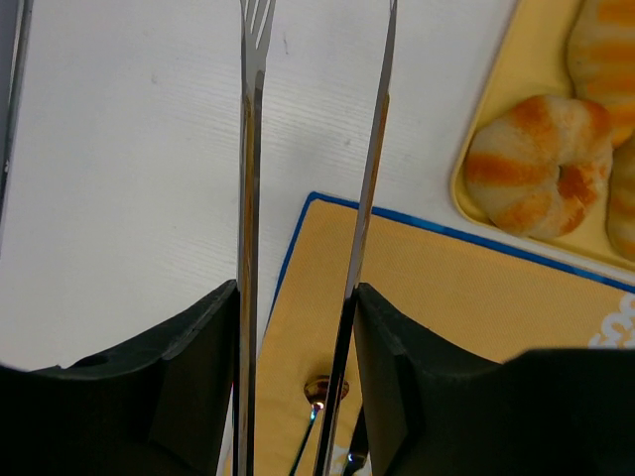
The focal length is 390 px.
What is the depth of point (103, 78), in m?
0.305
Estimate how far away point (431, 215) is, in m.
0.331
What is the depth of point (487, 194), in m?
0.291
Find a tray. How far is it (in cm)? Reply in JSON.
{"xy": [530, 66], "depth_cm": 30.2}
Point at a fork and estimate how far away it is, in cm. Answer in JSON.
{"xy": [250, 57], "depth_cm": 30.2}
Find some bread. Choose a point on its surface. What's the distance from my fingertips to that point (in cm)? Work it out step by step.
Where the fingertips would meet: pixel (299, 288), depth: about 14.9 cm
Bread: pixel (537, 164), depth: about 27.1 cm
Ahead = object depth - fingertip depth = 27.1 - 14.9 = 12.2 cm
Right of the fingertips: about 16.3 cm
Down from the fingertips: about -7.3 cm
Straight-line distance = sqrt(ahead^2 + right^2 + down^2) = sqrt(12.2^2 + 16.3^2 + (-7.3)^2) = 21.6 cm
